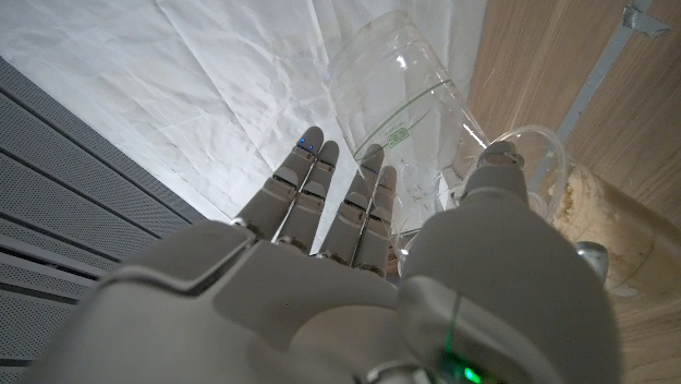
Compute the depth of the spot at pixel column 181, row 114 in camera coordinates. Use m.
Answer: It's 0.543 m away.
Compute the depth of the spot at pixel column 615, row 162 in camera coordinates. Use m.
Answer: It's 0.285 m away.
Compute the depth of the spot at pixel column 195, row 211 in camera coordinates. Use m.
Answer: It's 0.786 m away.
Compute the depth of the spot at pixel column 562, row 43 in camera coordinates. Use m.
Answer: It's 0.323 m away.
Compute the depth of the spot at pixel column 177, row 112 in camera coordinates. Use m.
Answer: It's 0.540 m away.
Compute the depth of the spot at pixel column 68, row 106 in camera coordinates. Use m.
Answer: It's 0.501 m away.
